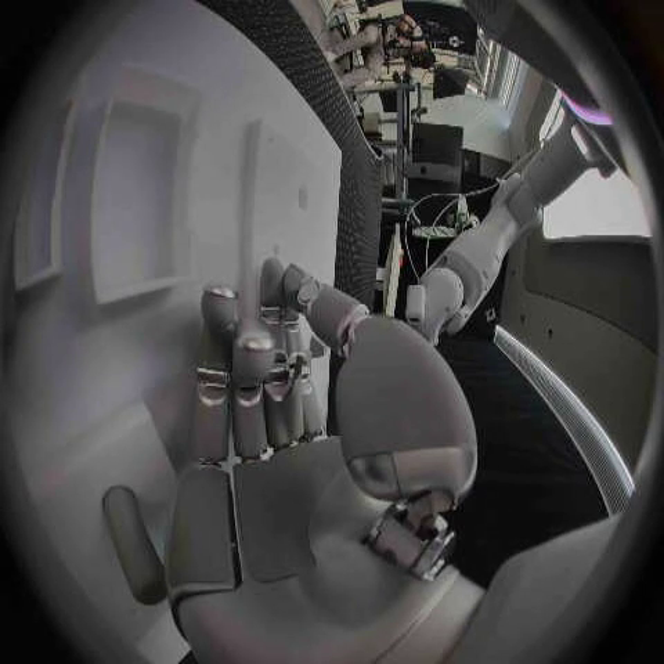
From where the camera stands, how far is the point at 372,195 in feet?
1.467

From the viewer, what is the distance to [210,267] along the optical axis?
0.095 m

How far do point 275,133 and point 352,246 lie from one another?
0.251 m

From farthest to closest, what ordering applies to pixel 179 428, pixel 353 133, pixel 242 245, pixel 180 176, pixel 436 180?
pixel 436 180 → pixel 353 133 → pixel 242 245 → pixel 179 428 → pixel 180 176

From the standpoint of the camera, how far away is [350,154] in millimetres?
270

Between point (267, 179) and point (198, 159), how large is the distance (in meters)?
0.057

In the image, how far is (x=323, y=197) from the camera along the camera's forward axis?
204mm

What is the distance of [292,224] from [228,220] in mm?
69

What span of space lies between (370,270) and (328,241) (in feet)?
1.066

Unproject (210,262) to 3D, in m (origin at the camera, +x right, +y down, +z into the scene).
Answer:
(-0.069, -0.033, 0.094)

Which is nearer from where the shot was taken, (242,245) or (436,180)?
(242,245)

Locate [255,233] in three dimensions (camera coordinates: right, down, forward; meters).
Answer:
(-0.051, -0.056, 0.120)

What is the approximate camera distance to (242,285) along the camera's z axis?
0.120m

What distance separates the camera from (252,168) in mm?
103

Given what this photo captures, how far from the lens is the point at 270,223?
0.131 m

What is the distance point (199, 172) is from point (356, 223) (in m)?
0.321

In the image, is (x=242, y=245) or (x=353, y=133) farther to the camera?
(x=353, y=133)

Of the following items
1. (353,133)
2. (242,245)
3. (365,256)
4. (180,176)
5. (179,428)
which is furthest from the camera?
(365,256)

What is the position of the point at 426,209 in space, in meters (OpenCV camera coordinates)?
(0.647, -0.633, 1.006)

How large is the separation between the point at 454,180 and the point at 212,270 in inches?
51.19

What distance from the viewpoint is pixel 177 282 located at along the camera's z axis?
78 millimetres

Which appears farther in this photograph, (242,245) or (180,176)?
(242,245)

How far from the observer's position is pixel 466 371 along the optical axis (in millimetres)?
1718
